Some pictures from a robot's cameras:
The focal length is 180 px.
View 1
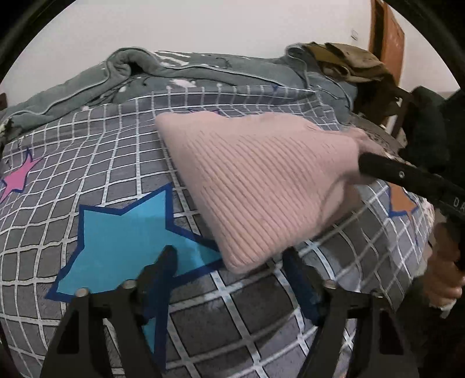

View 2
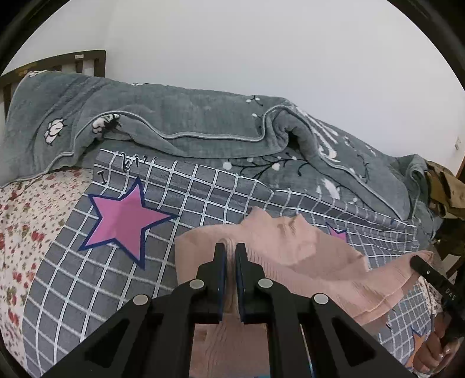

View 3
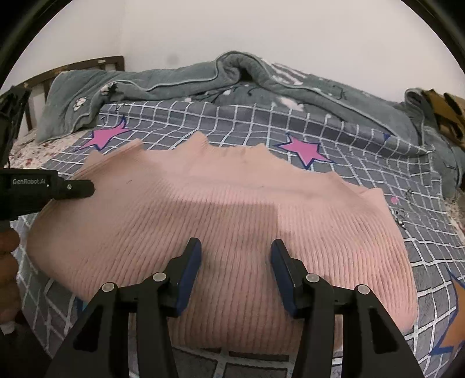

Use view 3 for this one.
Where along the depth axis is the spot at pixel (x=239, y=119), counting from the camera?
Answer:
39.3cm
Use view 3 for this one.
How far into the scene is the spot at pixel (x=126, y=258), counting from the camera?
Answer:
10.2cm
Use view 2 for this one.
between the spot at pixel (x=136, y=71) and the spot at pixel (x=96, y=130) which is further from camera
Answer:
The spot at pixel (x=136, y=71)
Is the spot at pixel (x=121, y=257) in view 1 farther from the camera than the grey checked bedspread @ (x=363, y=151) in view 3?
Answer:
No
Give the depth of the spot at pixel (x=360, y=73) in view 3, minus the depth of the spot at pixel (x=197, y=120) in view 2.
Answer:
11.3cm
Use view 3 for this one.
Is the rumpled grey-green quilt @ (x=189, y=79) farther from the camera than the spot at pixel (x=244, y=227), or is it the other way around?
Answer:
The rumpled grey-green quilt @ (x=189, y=79)
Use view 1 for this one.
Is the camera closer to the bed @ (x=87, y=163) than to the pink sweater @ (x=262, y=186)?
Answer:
No
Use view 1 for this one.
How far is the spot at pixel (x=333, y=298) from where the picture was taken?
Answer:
6.1cm
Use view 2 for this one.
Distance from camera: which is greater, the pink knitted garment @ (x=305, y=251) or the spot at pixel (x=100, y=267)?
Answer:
The pink knitted garment @ (x=305, y=251)
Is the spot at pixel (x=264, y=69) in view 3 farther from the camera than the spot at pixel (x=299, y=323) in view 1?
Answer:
Yes
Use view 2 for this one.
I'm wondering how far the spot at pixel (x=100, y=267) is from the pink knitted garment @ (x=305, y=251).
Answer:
36.0cm
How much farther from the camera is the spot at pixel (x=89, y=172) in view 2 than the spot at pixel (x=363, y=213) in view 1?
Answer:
16.8cm
